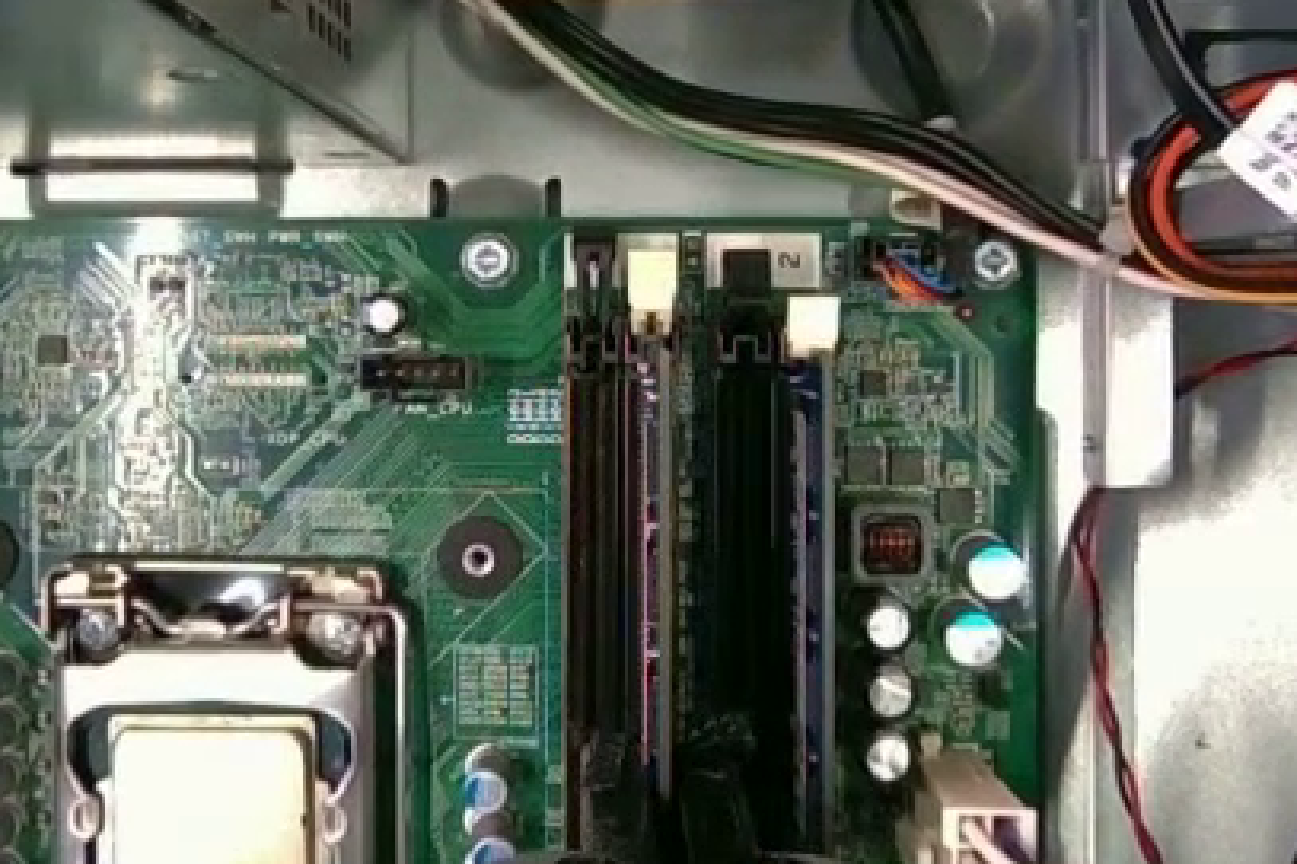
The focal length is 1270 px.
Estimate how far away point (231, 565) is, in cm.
18.2
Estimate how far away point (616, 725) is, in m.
0.16
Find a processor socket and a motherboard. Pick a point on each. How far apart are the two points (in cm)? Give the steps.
Processor socket: at (227, 693), depth ≈ 17.9 cm
Motherboard: at (65, 597), depth ≈ 18.2 cm
Gap across the image ≈ 2.8 cm
Depth gap = 18.2 - 17.9 = 0.3 cm
Distance = √(gap across the image² + depth gap²) = √(2.8² + 0.3²) = 2.8 cm
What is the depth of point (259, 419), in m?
0.18
